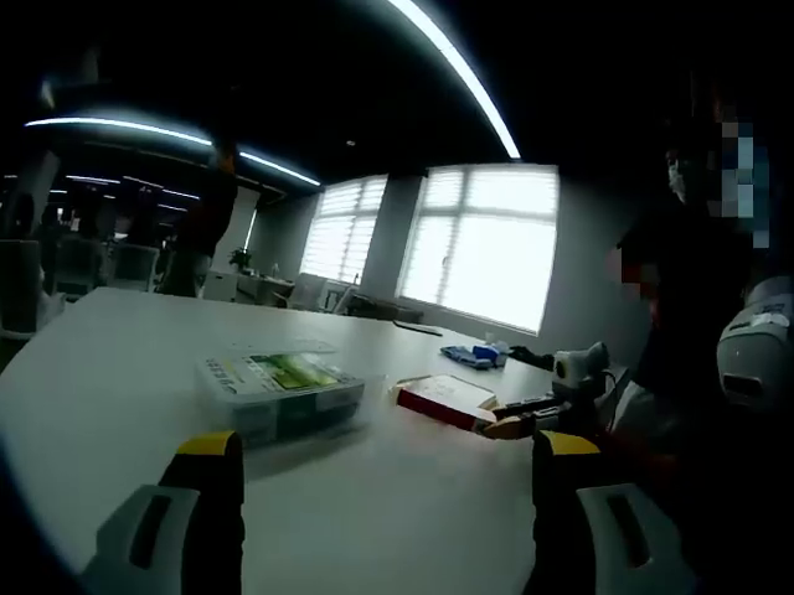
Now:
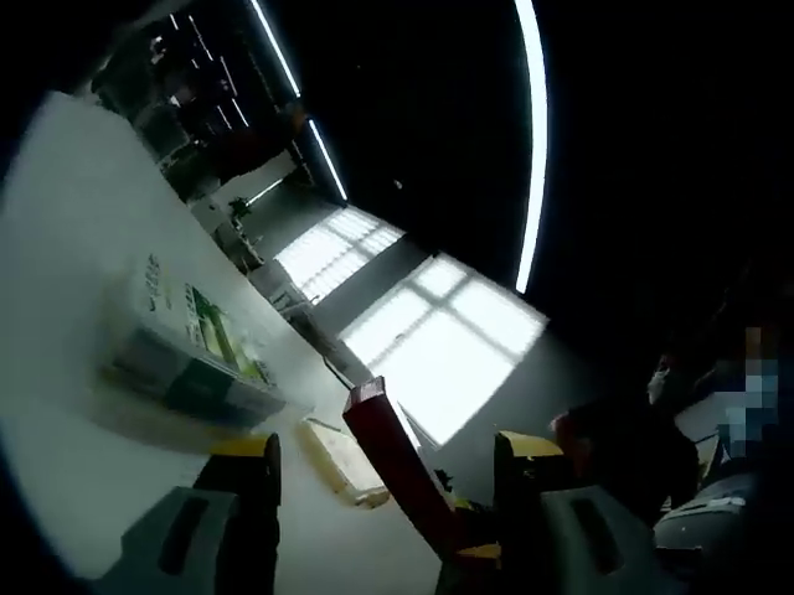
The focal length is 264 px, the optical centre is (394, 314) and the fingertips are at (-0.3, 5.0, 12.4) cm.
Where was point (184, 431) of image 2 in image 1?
[305, 449]
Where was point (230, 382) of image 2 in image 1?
[314, 397]
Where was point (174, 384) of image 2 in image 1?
[278, 425]
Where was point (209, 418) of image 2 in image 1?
[316, 430]
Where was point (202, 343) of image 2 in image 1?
[279, 387]
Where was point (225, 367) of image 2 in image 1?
[305, 390]
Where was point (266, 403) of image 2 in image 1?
[349, 394]
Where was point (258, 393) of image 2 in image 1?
[339, 391]
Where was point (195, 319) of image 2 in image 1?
[265, 374]
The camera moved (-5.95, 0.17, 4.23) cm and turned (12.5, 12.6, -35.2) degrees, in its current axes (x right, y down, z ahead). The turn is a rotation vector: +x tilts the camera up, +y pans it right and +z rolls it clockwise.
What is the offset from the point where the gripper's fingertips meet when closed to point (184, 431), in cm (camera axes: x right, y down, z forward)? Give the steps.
Same point in image 1: (305, 449)
Lens distortion: too large to triangulate
Estimated depth ≈ 14.0 cm
Right of the camera ≈ -16.3 cm
Down from the camera ≈ 9.1 cm
Offset = (right, down, depth) - fingertips = (-16.3, 9.1, 14.0) - (-0.3, 5.0, 12.4) = (-16.0, 4.1, 1.6) cm
Between the fingers? no
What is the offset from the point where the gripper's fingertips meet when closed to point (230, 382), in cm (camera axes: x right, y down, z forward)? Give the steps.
Same point in image 1: (314, 397)
Lens distortion: too large to triangulate
Estimated depth ≈ 18.1 cm
Right of the camera ≈ -13.4 cm
Down from the camera ≈ 5.6 cm
Offset = (right, down, depth) - fingertips = (-13.4, 5.6, 18.1) - (-0.3, 5.0, 12.4) = (-13.1, 0.6, 5.7) cm
Between the fingers? no
